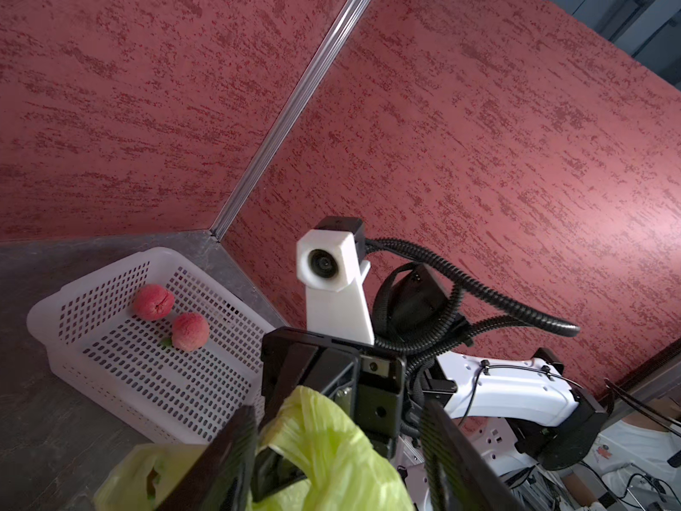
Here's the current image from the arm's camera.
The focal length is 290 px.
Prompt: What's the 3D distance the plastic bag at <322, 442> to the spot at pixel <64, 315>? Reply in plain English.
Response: From the plastic bag at <322, 442> to the spot at pixel <64, 315> it is 443 millimetres.

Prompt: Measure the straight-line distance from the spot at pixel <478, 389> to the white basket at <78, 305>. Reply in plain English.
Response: The real-world distance between the spot at pixel <478, 389> and the white basket at <78, 305> is approximately 535 millimetres.

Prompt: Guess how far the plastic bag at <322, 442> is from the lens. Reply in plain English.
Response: The plastic bag at <322, 442> lies at roughly 131 millimetres from the camera.

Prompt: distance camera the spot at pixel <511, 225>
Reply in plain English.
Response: Along the camera's viewing axis, the spot at pixel <511, 225> is 674 millimetres out.

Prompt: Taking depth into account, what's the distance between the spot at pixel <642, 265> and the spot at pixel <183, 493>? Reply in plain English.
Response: distance from the spot at pixel <642, 265> to the spot at pixel <183, 493> is roughly 857 millimetres

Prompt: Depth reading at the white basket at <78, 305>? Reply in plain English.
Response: Looking through the camera, the white basket at <78, 305> is about 405 millimetres away.

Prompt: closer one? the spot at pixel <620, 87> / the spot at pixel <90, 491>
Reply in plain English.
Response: Looking at the spot at pixel <620, 87> and the spot at pixel <90, 491>, the camera sits closer to the spot at pixel <90, 491>.

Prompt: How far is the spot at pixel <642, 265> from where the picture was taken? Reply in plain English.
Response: Measured from the camera, the spot at pixel <642, 265> is 602 millimetres away.

